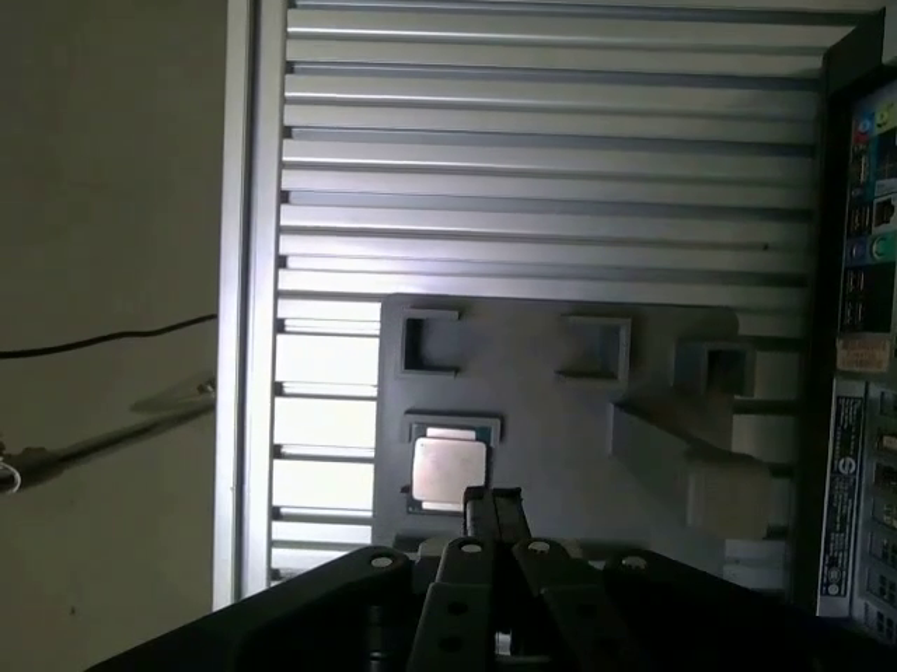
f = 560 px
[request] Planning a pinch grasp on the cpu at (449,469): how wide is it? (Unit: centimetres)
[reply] Maybe 4.3 cm.
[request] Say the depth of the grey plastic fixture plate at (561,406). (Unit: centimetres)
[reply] About 33.8 cm from the camera.
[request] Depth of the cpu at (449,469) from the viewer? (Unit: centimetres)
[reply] Roughly 32.5 cm from the viewpoint.
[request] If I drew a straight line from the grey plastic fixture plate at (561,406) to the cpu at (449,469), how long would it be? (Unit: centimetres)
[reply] Straight line: 7.8 cm.
